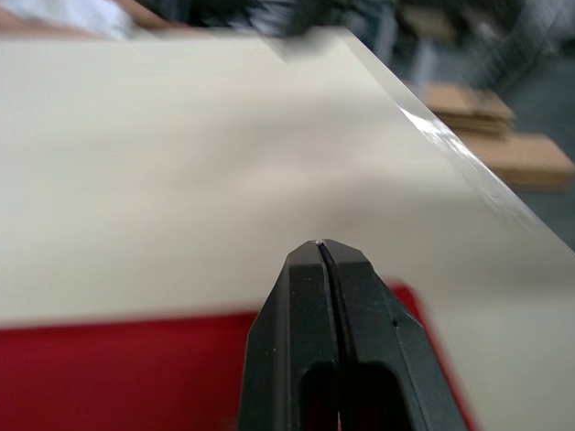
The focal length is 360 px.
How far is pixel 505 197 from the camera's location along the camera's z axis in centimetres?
22.2

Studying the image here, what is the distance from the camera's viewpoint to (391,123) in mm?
282

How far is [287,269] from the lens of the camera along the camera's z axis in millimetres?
75

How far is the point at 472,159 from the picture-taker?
0.821 feet

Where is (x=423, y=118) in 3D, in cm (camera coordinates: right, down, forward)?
(11.1, -7.9, 29.1)

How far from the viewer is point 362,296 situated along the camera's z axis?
0.07 metres

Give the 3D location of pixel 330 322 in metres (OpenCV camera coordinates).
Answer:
(0.007, 0.018, 0.061)

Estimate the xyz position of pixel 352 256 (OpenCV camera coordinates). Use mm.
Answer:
(14, 9, 79)

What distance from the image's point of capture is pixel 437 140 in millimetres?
267

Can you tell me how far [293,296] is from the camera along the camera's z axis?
0.07 metres

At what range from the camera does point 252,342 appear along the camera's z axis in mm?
62

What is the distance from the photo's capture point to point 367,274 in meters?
0.07
